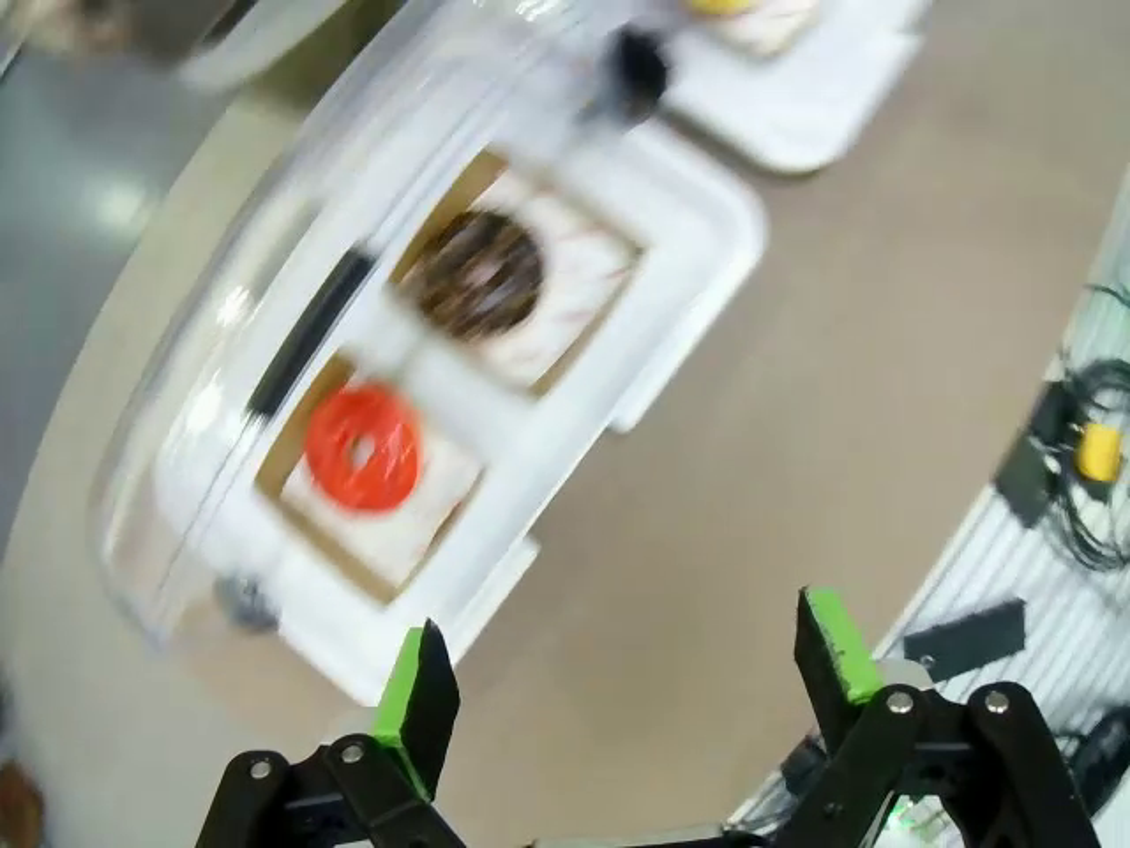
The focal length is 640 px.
Query: What does the chocolate donut seen at (477, 278) measure across?
Result: 8.9 cm
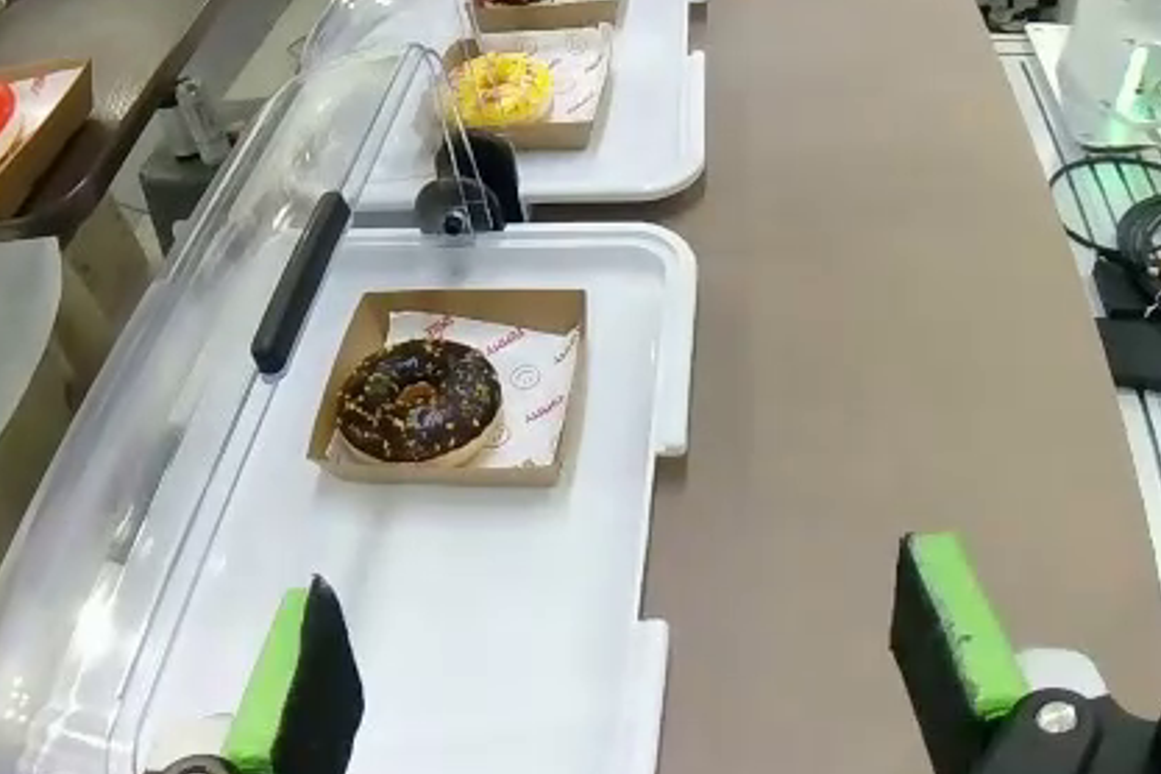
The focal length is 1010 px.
Query: What does the cardboard box seen at (541, 310) measure across?
Result: 14.9 cm
